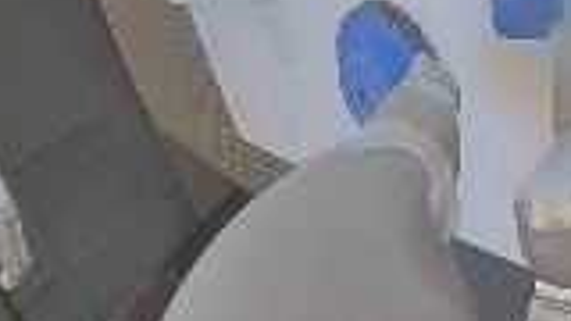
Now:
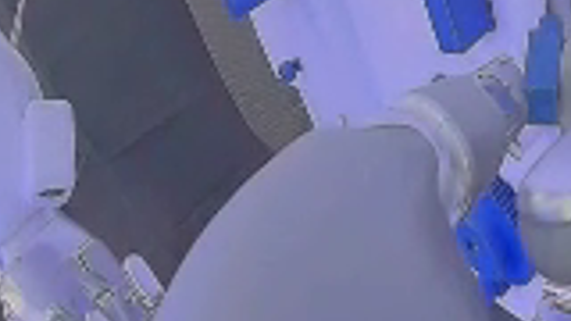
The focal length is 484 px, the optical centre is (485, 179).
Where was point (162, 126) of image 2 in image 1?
[67, 140]
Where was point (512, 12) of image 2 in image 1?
out of view
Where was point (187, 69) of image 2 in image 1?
[94, 80]
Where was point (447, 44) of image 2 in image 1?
out of view
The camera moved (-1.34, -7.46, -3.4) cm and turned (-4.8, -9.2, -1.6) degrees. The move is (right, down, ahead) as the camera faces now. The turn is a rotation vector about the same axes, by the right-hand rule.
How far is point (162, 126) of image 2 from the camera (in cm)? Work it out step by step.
Match in image 1: (67, 140)
Lens distortion: too large to triangulate
Depth ≈ 110.1 cm
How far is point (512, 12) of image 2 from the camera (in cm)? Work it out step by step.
Match in image 1: out of view, so can't triangulate
Depth ≈ 15.2 cm
